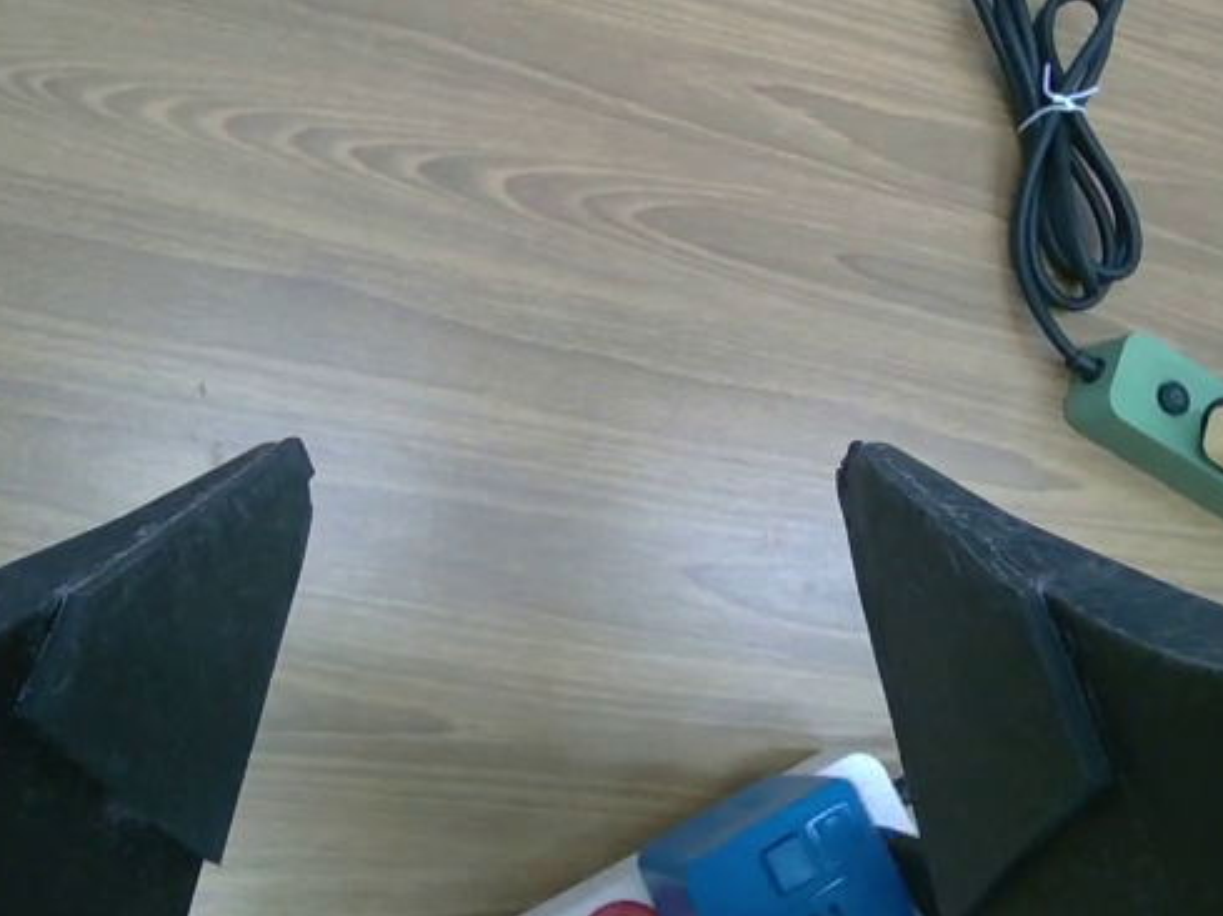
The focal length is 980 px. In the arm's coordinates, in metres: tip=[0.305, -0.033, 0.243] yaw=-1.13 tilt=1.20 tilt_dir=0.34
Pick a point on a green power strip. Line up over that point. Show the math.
Green power strip: at (1144, 411)
Going straight down, the gripper lands at: (447, 573)
Error right in the picture ≈ 0.295 m
Error up in the picture ≈ 0.071 m
Picture right, in the arm's axes = (cos(yaw), sin(yaw)) = (cos(-1.13), sin(-1.13)) = (0.427, -0.904)
Picture up, in the arm's axes = (-sin(yaw), cos(yaw)) = (0.904, 0.427)
Move = error right × picture right + error up × picture up = 0.295 × (0.427, -0.904) + 0.071 × (0.904, 0.427) = (0.190, -0.236) m
Target = tip + move = (0.305, -0.033) + (0.190, -0.236) = (0.495, -0.269) m
Length of the move = √(0.190² + (-0.236)²) = 0.303 m
Lined up before the move (within 0.02 m)? 0.303 ≥ 0.02, so no
